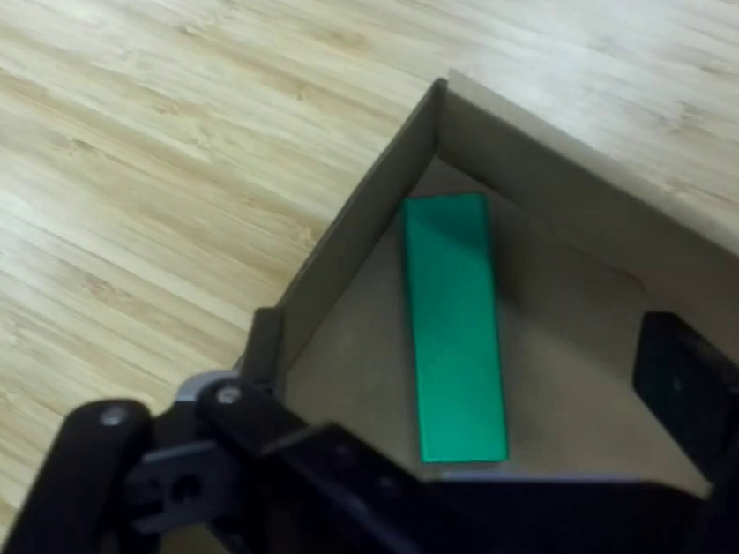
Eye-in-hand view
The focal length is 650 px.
lens-to-box at pixel 613,255 distance (cm) = 22.4
width of the green block at pixel 448,265 in scene (cm) = 2.8
